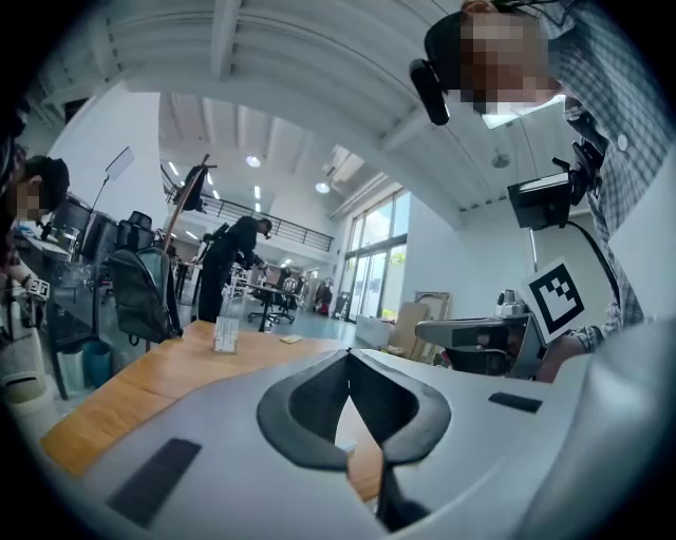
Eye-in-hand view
**Question:** Work out how far the surface at [365, 166] is from the camera's viewpoint. Answer in m. Use a full sentence.
**Answer:** Relative to the camera, the surface at [365, 166] sits at a depth of 4.29 m.

**Question:** What's the spatial distance between the surface at [355, 189] and the surface at [295, 307], in m? Use a full sentence.
**Answer:** As the crow flies, the surface at [355, 189] to the surface at [295, 307] is 4.58 m.

**Question:** What's the extra depth of the surface at [429, 312] beyond the surface at [465, 297], in m? Use a full sentence.
**Answer:** Subtracting the depth of the surface at [465, 297] from that of the surface at [429, 312] gives 0.41 m.

**Question:** Estimate the distance that separates the surface at [245, 158] and the surface at [429, 312]. Answer in m. Use a full sentence.
**Answer:** As the crow flies, the surface at [245, 158] to the surface at [429, 312] is 6.97 m.

**Question:** What's the camera's distance to the surface at [295, 307], in m? Tell me briefly.
**Answer:** The surface at [295, 307] sits 3.45 m from the camera.

**Question:** Which lies at the greater depth: the surface at [412, 301] or the surface at [355, 189]? Use a full sentence.
**Answer:** Comparing the surface at [355, 189] and the surface at [412, 301], the more distant object is the surface at [355, 189].

**Question:** Checking: how far is the surface at [245, 158] from my camera right now, in m? Use a full sentence.
**Answer:** The camera is separated from the surface at [245, 158] by 4.40 m.

